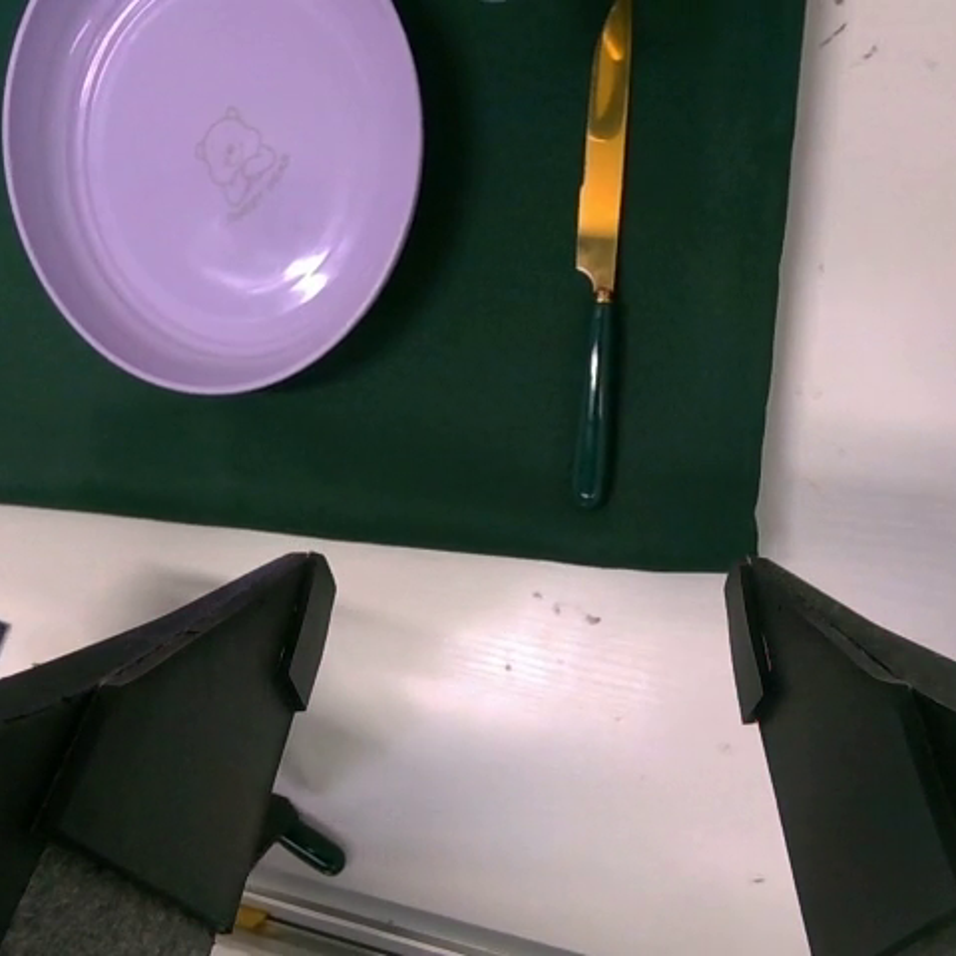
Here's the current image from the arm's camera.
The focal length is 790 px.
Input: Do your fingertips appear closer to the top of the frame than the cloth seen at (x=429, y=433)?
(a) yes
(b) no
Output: b
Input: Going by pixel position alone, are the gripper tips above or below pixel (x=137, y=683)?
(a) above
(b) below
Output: a
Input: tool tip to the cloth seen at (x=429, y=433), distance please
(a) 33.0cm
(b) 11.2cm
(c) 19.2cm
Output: c
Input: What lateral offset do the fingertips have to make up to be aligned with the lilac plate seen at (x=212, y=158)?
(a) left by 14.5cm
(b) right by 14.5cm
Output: a
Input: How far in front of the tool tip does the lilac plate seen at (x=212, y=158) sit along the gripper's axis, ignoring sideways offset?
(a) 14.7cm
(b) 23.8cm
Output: b
